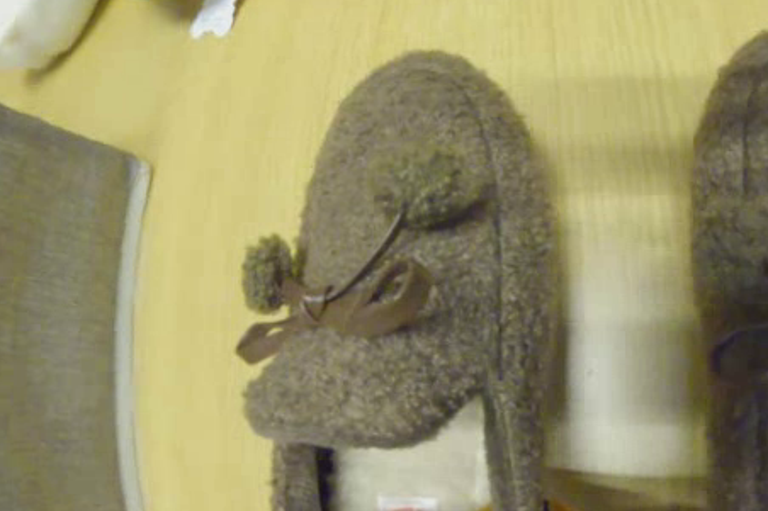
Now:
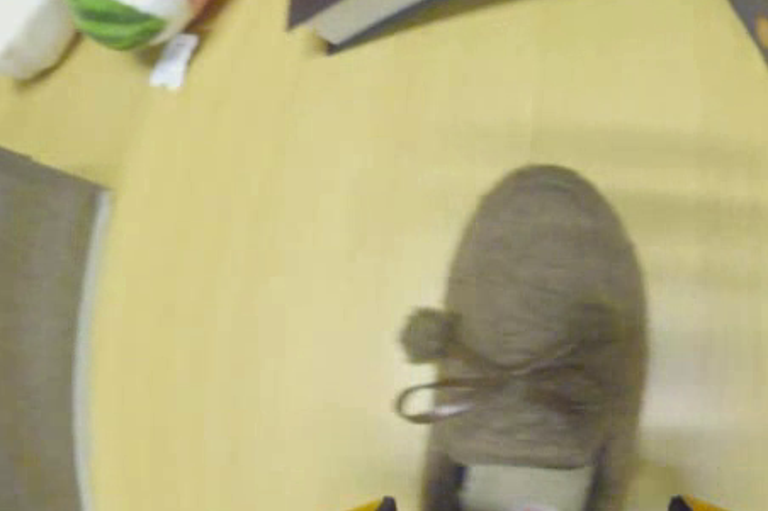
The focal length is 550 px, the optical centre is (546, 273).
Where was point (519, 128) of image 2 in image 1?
[702, 21]
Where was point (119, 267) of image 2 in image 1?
[163, 250]
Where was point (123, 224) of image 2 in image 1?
[167, 200]
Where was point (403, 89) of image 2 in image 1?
out of view
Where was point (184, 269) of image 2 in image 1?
[256, 236]
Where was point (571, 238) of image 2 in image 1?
out of view
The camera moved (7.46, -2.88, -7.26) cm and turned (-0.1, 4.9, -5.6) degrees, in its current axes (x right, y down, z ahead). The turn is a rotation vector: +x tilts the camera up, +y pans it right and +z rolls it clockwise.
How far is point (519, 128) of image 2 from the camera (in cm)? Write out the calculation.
In image 1: (702, 21)
Lens distortion: too large to triangulate
Depth by eye ≈ 28.1 cm
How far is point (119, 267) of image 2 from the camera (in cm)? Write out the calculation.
In image 1: (163, 250)
Lens distortion: too large to triangulate
Depth by eye ≈ 28.2 cm
